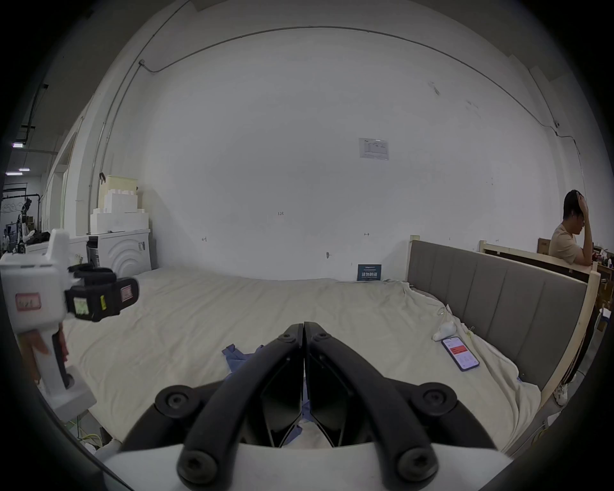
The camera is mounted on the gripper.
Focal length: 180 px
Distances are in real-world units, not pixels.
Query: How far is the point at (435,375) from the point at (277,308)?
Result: 0.669 meters
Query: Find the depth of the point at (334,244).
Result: 1.253 meters
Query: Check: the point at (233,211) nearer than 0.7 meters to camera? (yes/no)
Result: no
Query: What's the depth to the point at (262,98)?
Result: 1.144 meters
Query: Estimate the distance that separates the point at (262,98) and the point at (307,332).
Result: 1.677 meters
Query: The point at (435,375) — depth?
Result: 0.331 meters
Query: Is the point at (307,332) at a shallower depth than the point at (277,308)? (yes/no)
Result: yes
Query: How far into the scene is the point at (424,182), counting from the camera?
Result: 1.149 meters
